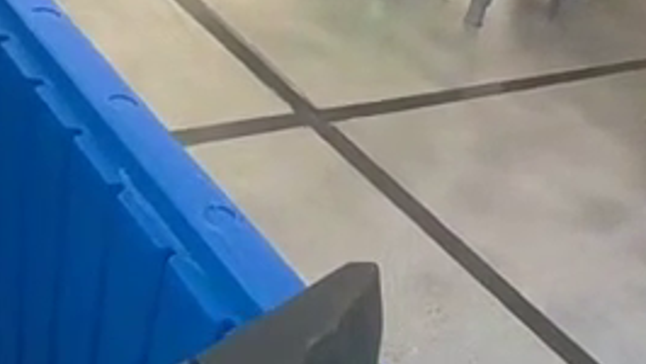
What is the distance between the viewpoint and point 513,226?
2.115 m

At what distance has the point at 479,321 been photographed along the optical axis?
1.781 m

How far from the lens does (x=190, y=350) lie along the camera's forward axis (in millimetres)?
235

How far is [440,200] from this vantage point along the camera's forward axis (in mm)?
2155

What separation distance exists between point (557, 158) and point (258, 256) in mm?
2383

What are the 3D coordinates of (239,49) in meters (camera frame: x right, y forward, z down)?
(-0.250, 2.609, -0.422)

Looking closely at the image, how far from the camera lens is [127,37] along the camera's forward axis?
8.206 feet

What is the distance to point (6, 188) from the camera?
0.340 metres

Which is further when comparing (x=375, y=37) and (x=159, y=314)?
(x=375, y=37)

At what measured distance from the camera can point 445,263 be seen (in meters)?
1.932

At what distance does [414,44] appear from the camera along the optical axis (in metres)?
2.920

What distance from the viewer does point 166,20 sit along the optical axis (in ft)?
8.748

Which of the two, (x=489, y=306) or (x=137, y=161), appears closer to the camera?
(x=137, y=161)

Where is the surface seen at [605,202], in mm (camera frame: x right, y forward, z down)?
(880, 2325, 64)

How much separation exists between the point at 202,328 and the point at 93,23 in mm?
2456

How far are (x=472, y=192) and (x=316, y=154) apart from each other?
44.9 cm

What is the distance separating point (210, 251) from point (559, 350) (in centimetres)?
167.0

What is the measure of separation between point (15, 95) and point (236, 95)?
2070 millimetres

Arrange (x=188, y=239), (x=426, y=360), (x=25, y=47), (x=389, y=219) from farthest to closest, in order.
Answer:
(x=389, y=219) > (x=426, y=360) > (x=25, y=47) > (x=188, y=239)

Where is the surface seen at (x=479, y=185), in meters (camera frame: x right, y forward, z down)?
(0.460, 2.254, 0.010)

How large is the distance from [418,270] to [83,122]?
165.3 cm

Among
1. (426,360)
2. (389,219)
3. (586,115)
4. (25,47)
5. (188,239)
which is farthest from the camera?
(586,115)

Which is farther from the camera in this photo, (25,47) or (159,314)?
(25,47)
